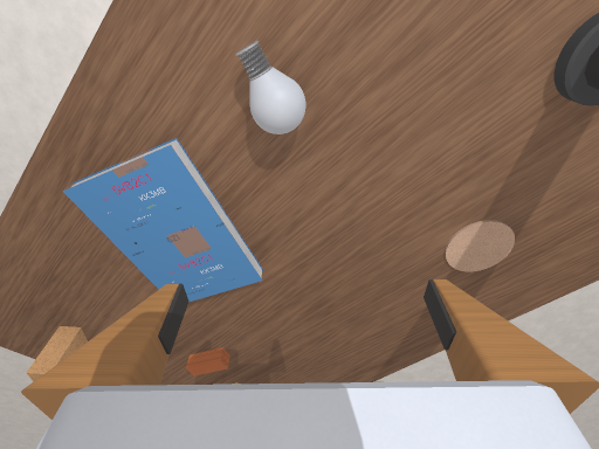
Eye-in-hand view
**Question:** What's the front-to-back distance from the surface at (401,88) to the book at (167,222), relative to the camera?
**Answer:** about 3.1 inches

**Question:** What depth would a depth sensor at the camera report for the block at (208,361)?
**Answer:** about 24.4 inches

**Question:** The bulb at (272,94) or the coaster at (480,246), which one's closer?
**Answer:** the bulb

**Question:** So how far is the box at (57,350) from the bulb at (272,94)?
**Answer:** about 23.1 inches

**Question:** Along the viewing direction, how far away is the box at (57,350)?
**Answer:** about 21.8 inches

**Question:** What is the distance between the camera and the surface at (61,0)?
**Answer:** about 34.5 inches

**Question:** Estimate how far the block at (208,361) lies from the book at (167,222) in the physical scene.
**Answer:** about 13.2 inches

